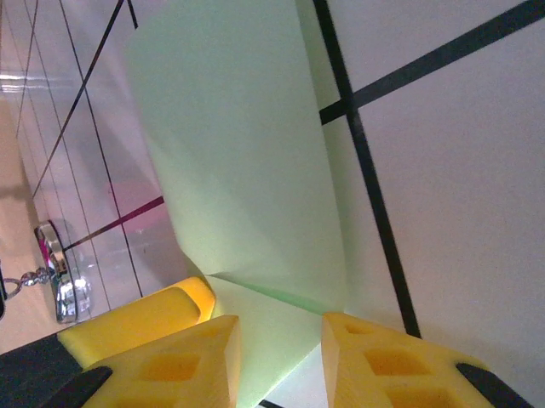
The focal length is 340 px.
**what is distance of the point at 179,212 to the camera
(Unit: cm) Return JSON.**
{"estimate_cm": 15.3}

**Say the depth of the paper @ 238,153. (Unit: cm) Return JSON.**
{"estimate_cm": 11.3}

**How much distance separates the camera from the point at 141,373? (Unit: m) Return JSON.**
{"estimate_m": 0.065}

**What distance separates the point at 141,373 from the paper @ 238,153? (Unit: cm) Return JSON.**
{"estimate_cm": 7.1}

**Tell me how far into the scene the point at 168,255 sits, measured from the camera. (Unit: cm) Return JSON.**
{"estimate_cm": 18.6}

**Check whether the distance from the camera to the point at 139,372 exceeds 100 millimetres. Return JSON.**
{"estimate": false}

